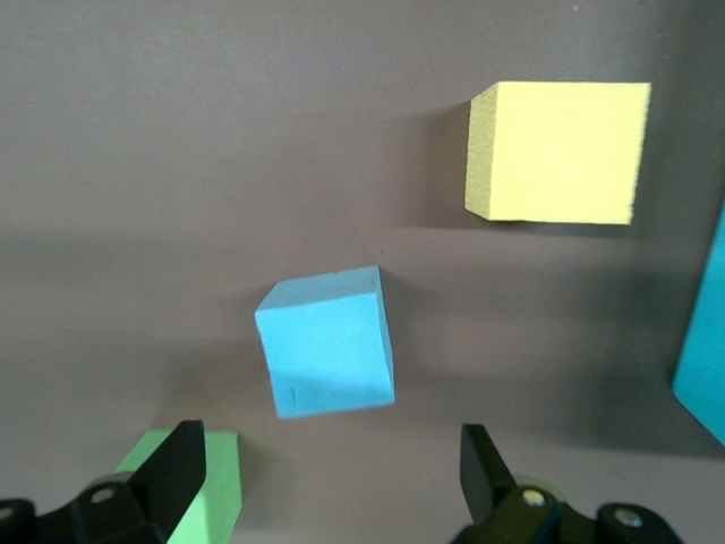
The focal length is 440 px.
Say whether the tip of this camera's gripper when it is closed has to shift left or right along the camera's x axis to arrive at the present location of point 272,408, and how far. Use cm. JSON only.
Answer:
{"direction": "left", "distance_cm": 5.0}

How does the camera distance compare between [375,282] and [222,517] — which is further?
[222,517]

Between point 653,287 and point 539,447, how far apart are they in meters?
0.124

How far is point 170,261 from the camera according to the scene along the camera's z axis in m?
0.266

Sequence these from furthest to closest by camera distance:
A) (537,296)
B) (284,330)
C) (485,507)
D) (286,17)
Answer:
(537,296) > (286,17) > (284,330) > (485,507)

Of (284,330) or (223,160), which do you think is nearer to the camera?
(284,330)

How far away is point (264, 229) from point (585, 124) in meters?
0.174

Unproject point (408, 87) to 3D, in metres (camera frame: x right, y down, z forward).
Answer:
(0.024, -0.102, 0.239)

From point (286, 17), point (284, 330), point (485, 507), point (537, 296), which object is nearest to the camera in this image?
point (485, 507)

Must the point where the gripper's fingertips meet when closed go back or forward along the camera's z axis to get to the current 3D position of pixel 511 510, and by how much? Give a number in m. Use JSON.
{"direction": "back", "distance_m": 0.064}

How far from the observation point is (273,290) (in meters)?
0.246

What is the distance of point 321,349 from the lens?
21.1 cm

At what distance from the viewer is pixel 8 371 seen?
288 millimetres

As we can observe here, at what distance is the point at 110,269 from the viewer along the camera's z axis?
269mm

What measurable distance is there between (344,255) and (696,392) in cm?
21.7

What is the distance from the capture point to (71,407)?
0.293 metres

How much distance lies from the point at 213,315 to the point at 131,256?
6.1 centimetres

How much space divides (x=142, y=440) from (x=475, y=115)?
295mm

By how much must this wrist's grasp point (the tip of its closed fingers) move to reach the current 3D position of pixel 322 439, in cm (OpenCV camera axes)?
(-1.8, 5.1, 12.9)

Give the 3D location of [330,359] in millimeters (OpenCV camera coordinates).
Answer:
(-17, 42, 212)

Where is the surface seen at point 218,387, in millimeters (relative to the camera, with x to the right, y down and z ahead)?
(-96, 74, 286)

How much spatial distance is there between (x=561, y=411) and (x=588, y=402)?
0.059ft

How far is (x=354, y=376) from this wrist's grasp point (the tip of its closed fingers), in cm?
5.1

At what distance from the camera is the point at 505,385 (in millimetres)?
279

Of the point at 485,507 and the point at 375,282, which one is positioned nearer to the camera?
the point at 485,507

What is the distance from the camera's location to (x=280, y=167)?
251 mm

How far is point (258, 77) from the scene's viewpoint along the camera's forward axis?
24.0 centimetres
